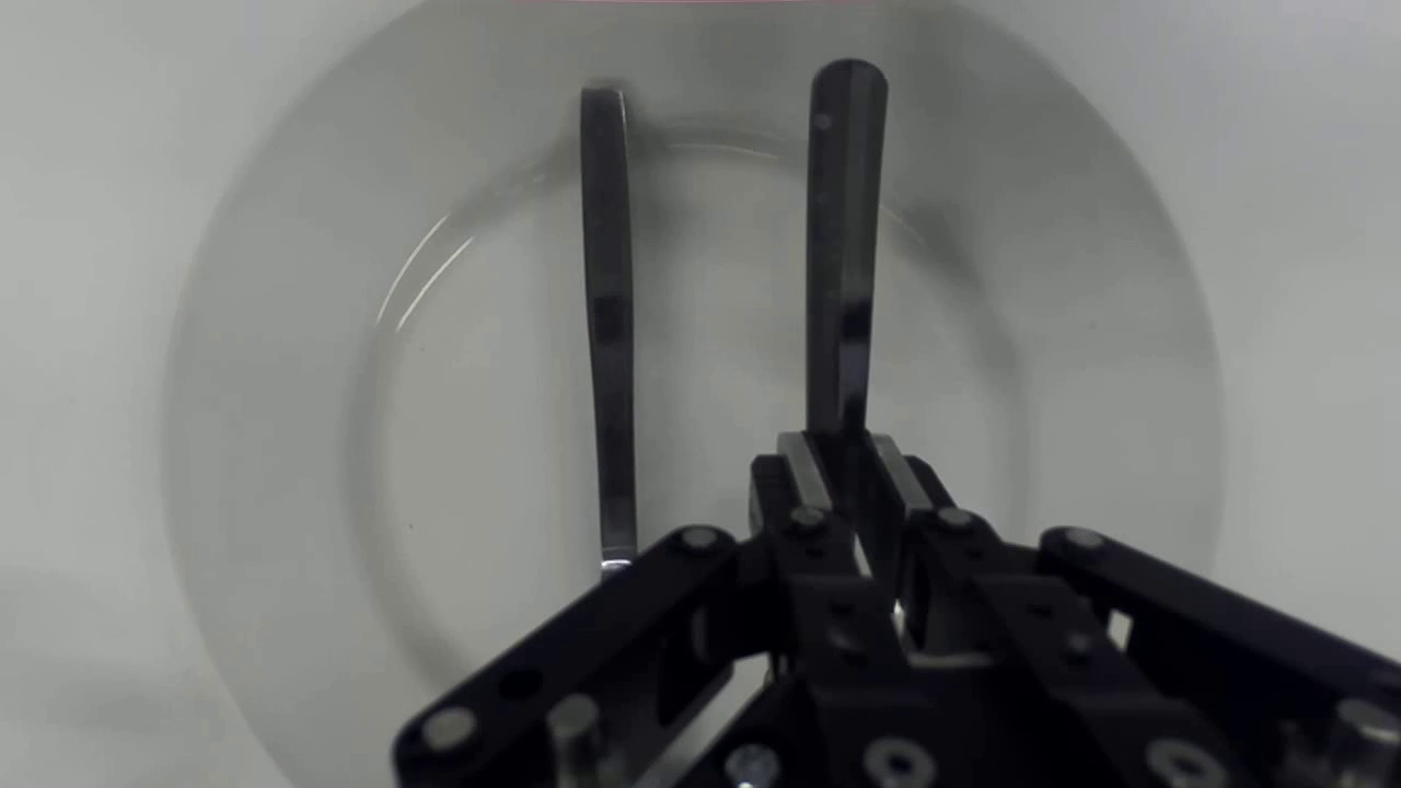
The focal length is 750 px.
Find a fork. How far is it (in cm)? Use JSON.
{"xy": [844, 218], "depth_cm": 15.8}
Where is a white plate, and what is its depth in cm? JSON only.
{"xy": [1115, 329], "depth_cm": 18.2}
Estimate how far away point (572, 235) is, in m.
0.195
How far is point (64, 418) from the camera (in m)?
0.211
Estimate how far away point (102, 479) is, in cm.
21.2
